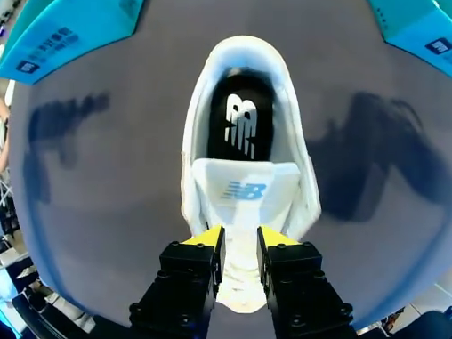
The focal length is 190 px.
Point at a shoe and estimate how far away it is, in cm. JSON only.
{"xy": [248, 173], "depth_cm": 11.6}
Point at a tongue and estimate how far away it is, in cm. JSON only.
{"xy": [246, 196], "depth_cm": 12.0}
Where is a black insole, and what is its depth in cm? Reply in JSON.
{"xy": [240, 136], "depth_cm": 17.3}
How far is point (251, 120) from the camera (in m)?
0.170
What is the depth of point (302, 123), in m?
0.214
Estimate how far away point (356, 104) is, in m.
0.212
